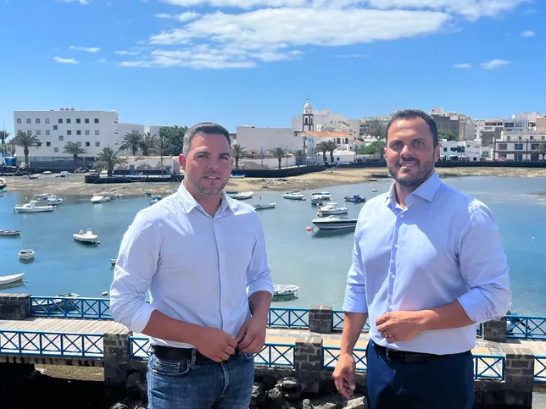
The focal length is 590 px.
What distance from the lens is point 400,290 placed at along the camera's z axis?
9.84 ft

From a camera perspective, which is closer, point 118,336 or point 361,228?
point 361,228

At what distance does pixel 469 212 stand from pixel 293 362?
25.3ft

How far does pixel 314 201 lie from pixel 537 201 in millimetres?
25190

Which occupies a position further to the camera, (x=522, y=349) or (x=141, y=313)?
(x=522, y=349)

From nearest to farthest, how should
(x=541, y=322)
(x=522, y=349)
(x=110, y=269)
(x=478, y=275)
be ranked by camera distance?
(x=478, y=275) → (x=522, y=349) → (x=541, y=322) → (x=110, y=269)

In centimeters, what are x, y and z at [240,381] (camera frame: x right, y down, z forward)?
(-17, 94, 312)

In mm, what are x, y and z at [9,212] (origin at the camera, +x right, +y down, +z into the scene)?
(-26319, 768, 59843)

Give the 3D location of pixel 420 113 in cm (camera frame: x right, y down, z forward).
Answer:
(81, -50, 315)

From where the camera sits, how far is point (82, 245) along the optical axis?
135ft

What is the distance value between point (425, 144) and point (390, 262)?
659 millimetres

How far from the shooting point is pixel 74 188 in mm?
78275

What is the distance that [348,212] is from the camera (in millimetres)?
54650

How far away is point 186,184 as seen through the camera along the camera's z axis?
10.3 feet

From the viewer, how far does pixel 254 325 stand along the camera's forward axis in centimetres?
313

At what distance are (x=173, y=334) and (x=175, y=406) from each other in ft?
1.33

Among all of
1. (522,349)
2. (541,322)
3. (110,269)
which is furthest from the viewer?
(110,269)

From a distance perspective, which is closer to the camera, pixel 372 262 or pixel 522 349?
pixel 372 262

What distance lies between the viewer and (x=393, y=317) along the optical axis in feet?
9.52

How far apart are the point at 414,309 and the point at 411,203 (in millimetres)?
551

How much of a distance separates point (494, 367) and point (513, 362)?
21.2 inches

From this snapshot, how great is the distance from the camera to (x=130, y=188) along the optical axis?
253ft

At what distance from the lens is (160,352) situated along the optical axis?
9.89ft
